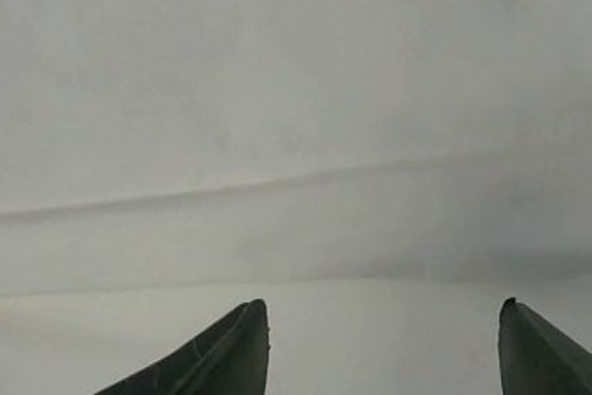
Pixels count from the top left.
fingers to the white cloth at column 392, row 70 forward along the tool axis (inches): 3.7
